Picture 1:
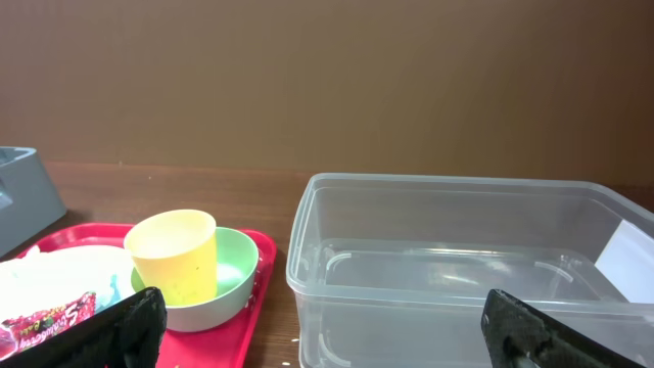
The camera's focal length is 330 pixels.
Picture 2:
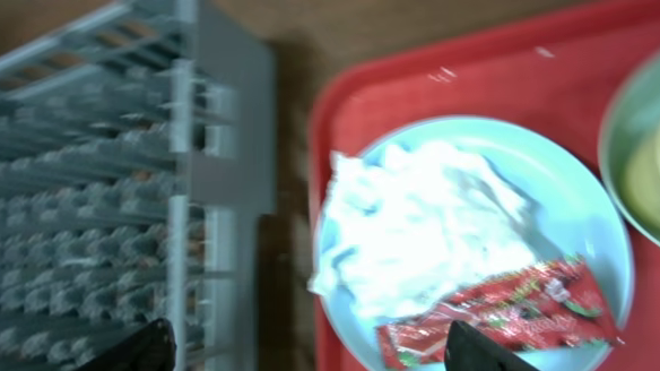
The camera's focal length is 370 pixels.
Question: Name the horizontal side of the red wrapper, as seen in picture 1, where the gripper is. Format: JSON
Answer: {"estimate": "right"}

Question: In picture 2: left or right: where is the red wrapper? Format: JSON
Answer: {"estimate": "right"}

